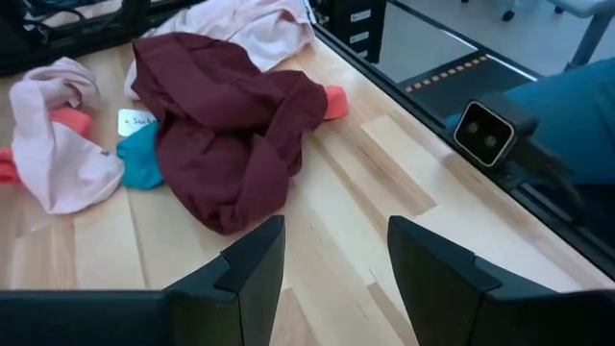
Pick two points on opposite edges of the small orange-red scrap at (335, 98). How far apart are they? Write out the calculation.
Physical size ≈ 3.3 cm
Opposite edges: (335, 86), (335, 118)
Size in the image = 118 − 86 = 32 px
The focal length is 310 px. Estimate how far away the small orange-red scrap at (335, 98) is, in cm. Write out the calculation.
Distance from the camera = focal length × physical size ÷ size in the image = 310 × 3.3 ÷ 32 = 32.0 cm
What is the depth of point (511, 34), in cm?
190.9
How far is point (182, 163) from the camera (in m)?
0.248
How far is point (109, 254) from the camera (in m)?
0.235
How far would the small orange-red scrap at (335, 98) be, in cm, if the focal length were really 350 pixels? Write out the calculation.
Distance from the camera = focal length × physical size ÷ size in the image = 350 × 3.3 ÷ 32 = 36.1 cm
